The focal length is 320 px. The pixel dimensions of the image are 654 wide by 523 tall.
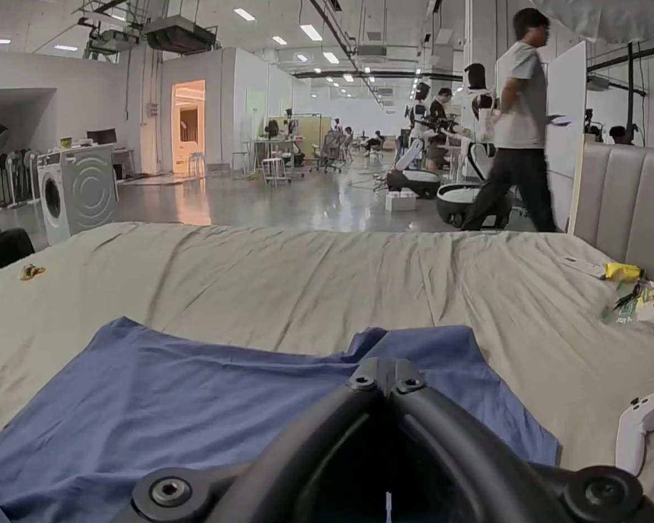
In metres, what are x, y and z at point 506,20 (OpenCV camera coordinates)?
(3.226, -4.606, 4.089)

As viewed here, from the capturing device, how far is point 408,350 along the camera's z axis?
421mm

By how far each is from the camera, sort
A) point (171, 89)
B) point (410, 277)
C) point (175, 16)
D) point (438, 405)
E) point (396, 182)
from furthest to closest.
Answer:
point (171, 89) → point (175, 16) → point (396, 182) → point (410, 277) → point (438, 405)

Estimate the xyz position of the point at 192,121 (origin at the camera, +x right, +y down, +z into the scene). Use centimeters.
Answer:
(-335.0, -320.5, 672.6)

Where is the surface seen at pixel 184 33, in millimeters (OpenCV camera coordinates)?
(-3349, -4684, 5221)

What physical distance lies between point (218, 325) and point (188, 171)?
698.8 centimetres

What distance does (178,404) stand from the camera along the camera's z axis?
358 mm

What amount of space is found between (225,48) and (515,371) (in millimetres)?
8415

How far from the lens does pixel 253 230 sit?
3.571 ft

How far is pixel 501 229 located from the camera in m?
2.591

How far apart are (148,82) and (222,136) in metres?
2.509

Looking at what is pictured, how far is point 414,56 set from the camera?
627.0 centimetres

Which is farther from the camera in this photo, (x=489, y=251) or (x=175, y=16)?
(x=175, y=16)

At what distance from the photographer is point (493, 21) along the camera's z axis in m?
4.153

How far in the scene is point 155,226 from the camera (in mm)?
1155

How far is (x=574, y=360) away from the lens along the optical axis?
0.372m

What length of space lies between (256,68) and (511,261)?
780.3 cm

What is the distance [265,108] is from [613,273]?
7817 mm

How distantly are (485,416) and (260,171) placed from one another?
20.573 ft

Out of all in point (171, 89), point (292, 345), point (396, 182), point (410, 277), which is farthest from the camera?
point (171, 89)

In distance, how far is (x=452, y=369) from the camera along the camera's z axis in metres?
0.398

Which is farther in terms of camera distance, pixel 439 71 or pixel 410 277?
pixel 439 71

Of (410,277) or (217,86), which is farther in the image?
(217,86)
